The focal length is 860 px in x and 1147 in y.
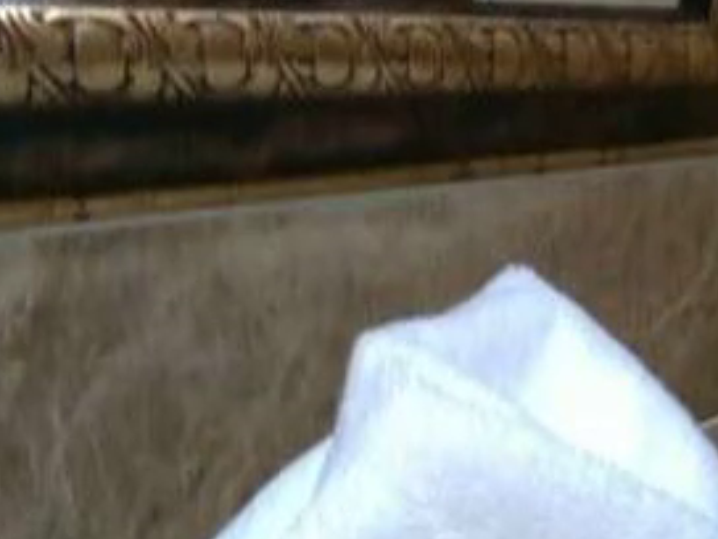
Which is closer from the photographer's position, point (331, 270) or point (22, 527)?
point (22, 527)

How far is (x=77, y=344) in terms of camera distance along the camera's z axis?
309mm

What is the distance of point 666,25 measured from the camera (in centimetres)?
39.5

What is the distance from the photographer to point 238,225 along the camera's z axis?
0.326 meters

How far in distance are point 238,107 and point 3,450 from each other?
113mm

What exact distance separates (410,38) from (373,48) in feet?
0.053

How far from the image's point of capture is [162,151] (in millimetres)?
306

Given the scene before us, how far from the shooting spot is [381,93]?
33.0cm

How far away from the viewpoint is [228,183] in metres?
0.321

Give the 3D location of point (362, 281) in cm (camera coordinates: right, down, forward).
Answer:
(0.3, 0.4, 35.2)

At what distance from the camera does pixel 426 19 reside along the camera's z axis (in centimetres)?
33.7

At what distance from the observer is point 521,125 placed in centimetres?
36.7

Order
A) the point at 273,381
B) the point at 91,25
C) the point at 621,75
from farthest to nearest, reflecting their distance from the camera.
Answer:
the point at 621,75 → the point at 273,381 → the point at 91,25

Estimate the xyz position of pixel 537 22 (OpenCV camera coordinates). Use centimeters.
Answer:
(7.5, -7.8, 35.9)

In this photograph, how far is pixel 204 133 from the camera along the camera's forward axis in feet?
1.014

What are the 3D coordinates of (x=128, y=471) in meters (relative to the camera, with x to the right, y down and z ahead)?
(-0.079, 0.054, 0.323)

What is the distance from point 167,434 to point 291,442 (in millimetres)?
48

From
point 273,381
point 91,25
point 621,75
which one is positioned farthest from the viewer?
point 621,75

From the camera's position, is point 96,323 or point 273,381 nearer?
point 96,323

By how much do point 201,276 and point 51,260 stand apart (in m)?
0.047

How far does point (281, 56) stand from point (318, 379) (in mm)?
97

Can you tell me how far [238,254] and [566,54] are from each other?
0.497 ft
